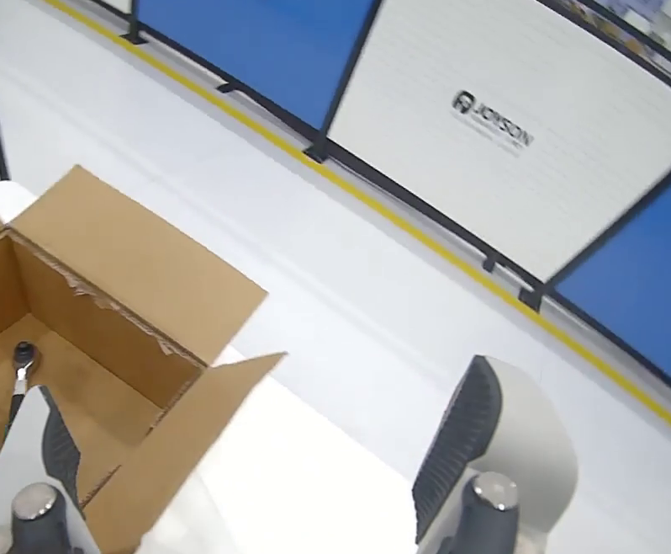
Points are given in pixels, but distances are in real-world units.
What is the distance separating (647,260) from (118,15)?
11.404 ft

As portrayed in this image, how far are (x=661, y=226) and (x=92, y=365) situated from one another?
2.376m

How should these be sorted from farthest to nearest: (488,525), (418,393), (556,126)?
(556,126) → (418,393) → (488,525)

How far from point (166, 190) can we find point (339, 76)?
1.160 metres

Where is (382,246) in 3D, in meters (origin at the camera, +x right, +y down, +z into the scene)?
(0.228, -0.125, 2.164)

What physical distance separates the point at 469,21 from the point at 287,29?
0.942 m

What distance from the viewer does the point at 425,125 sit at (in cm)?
229.5

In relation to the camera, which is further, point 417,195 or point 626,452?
point 417,195

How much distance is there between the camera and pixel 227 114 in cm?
250.6

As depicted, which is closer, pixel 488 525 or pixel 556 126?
pixel 488 525

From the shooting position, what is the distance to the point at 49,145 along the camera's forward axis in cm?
173.3

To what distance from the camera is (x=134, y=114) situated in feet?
7.037

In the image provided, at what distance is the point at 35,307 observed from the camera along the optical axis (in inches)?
20.21

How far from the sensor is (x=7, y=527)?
62mm

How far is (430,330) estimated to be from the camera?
73.75 inches

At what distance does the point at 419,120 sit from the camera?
2300 millimetres

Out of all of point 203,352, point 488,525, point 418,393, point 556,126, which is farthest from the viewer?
point 556,126

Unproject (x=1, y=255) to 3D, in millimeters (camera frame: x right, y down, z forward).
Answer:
(-407, -29, 447)

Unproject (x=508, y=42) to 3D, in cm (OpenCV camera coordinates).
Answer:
(74.6, -100.6, 199.2)

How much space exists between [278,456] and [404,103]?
2.134m

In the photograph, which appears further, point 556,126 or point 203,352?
point 556,126

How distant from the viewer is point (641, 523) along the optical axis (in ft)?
5.340

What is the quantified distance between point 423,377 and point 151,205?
53.57 inches
